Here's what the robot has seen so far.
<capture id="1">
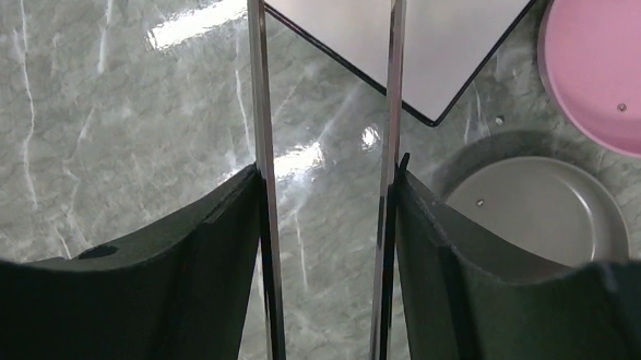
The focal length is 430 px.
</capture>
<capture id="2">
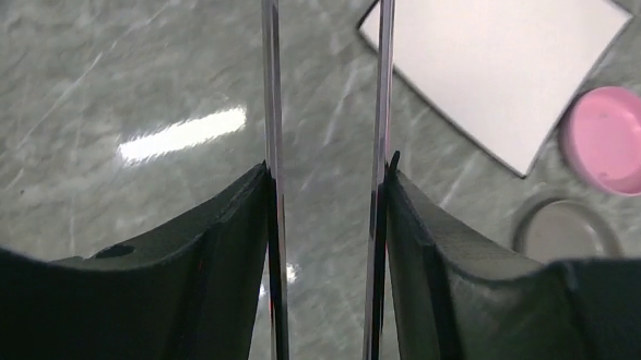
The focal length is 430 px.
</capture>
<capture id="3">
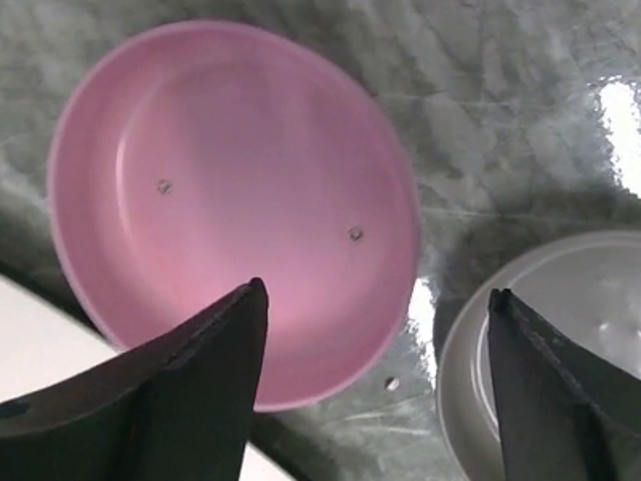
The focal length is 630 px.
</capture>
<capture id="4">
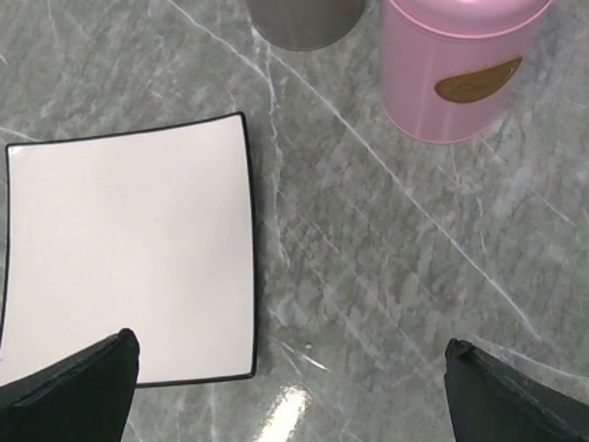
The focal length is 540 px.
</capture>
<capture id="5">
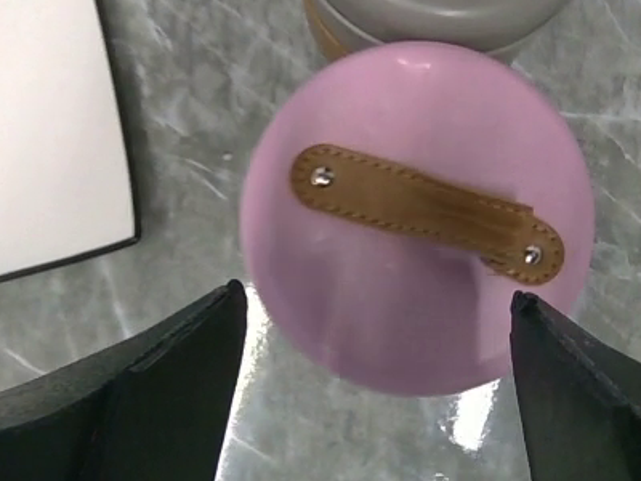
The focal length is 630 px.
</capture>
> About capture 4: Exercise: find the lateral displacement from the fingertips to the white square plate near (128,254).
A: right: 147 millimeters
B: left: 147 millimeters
B
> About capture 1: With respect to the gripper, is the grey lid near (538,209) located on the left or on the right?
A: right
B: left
A
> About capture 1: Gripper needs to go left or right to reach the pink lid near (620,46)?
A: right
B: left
A
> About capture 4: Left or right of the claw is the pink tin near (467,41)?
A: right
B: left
A
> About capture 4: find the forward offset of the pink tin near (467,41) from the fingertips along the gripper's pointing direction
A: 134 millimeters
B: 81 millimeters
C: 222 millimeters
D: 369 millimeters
C
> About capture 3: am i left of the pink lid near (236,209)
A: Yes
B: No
B
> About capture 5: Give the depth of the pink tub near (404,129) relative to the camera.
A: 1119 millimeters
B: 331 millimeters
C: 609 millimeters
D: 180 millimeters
D
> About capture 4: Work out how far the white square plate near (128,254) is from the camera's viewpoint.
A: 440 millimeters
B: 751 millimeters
A
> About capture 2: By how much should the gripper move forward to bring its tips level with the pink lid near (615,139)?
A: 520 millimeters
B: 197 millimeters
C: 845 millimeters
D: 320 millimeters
B
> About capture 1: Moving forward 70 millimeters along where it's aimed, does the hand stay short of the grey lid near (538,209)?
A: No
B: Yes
A
